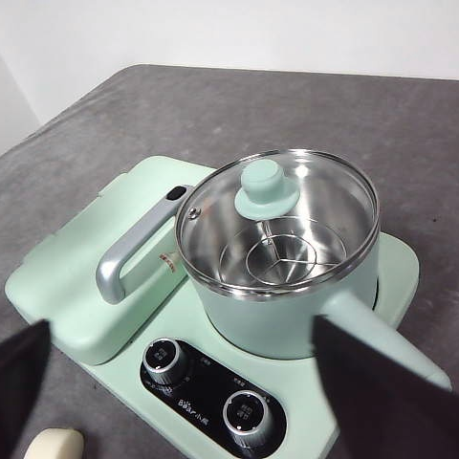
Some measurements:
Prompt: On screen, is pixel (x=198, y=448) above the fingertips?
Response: no

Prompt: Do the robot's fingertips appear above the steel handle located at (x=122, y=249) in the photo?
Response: no

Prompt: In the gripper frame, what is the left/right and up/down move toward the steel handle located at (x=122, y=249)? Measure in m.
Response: left 0.053; down 0.087

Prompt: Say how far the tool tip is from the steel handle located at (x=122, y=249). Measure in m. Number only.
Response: 0.273

